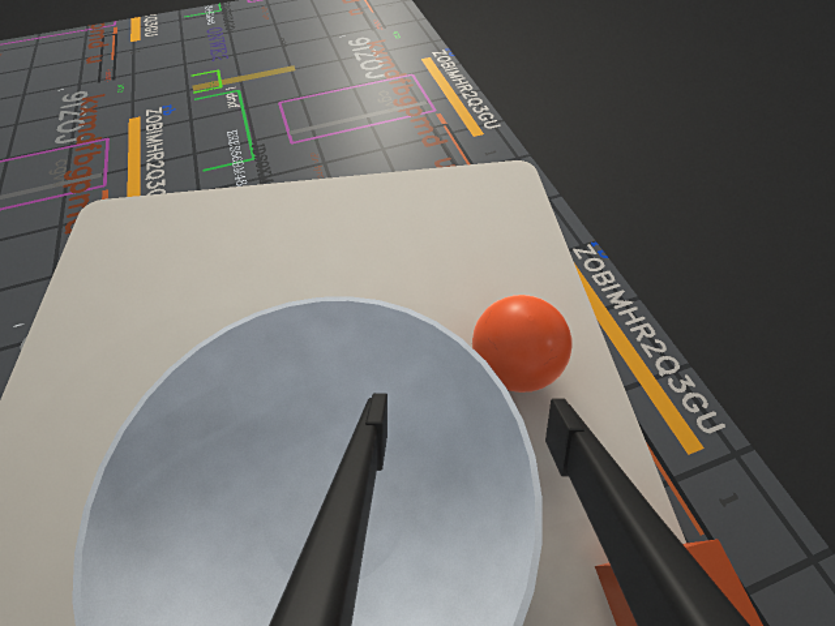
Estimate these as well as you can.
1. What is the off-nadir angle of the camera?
32°
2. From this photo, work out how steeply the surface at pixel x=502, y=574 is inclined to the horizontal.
62°
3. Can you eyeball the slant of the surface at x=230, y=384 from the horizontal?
51°
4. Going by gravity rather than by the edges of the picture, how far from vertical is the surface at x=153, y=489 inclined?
38°
